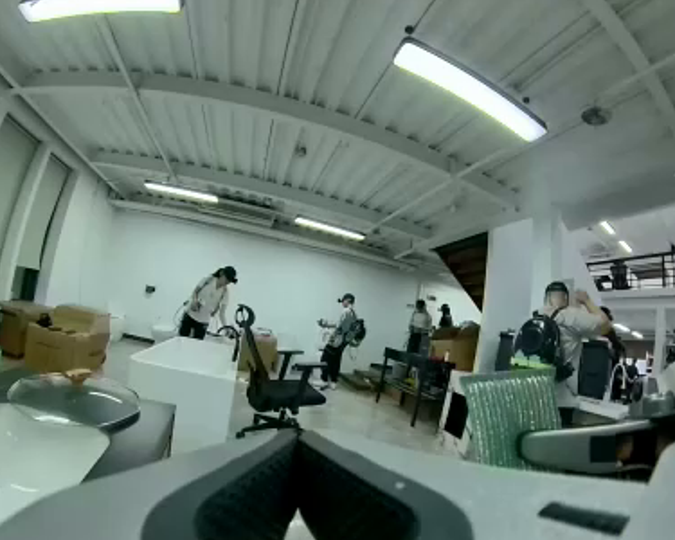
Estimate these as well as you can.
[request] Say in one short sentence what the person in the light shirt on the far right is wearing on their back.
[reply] A dark backpack is on that person's back.
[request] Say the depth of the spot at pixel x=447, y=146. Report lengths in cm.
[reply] 270 centimetres, roughly.
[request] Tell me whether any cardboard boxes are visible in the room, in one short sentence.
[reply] Yes, there are cardboard boxes in the room.
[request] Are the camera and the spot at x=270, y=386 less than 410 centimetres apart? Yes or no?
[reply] yes
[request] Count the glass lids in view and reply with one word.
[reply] One
